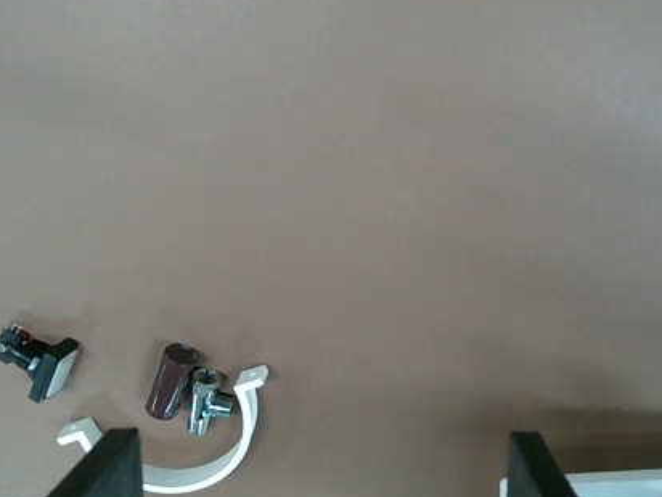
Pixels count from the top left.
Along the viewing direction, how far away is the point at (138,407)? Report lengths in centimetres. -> Its depth is about 57.9 centimetres.
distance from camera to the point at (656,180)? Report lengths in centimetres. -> Close to 48.1 centimetres.
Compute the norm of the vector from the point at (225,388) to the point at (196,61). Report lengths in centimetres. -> My estimate is 28.1 centimetres.
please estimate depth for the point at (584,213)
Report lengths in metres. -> 0.493 metres or so.
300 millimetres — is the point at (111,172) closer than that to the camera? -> No
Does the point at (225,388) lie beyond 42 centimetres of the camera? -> Yes
